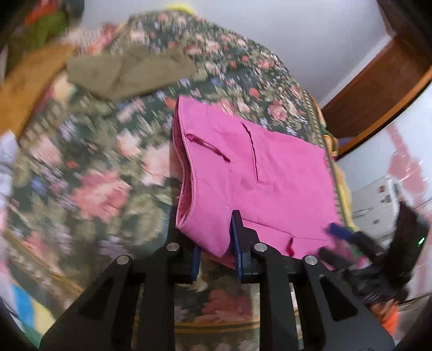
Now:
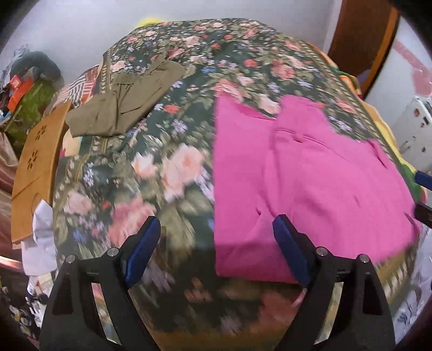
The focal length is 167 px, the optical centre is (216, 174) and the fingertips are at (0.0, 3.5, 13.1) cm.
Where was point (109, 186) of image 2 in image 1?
[81, 148]
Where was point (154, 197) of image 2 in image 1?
[129, 177]
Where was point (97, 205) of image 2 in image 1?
[64, 162]
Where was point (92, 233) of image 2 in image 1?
[51, 187]
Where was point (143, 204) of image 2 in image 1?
[117, 180]
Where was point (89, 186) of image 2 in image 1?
[65, 139]
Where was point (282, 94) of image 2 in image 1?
[269, 131]
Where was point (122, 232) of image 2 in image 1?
[88, 198]
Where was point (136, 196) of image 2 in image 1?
[113, 169]
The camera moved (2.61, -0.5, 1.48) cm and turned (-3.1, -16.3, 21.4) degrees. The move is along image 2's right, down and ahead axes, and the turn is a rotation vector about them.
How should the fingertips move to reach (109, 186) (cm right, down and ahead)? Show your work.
Same point in image 1: (81, 148)
Lens distortion: too large to triangulate
Estimated depth ≈ 24.0 cm
Right of the camera ≈ -18.3 cm
Down from the camera ≈ 2.2 cm
Offset = (right, down, depth) - fingertips = (-18.3, 2.2, 24.0) - (0.0, 3.5, 13.1) = (-18.3, -1.3, 10.9) cm
Between the fingers? no
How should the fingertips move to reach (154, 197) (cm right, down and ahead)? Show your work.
Same point in image 1: (129, 177)
Lens distortion: too large to triangulate
Estimated depth ≈ 15.7 cm
Right of the camera ≈ -6.3 cm
Down from the camera ≈ 2.4 cm
Offset = (right, down, depth) - fingertips = (-6.3, 2.4, 15.7) - (0.0, 3.5, 13.1) = (-6.3, -1.1, 2.6) cm
Between the fingers? no
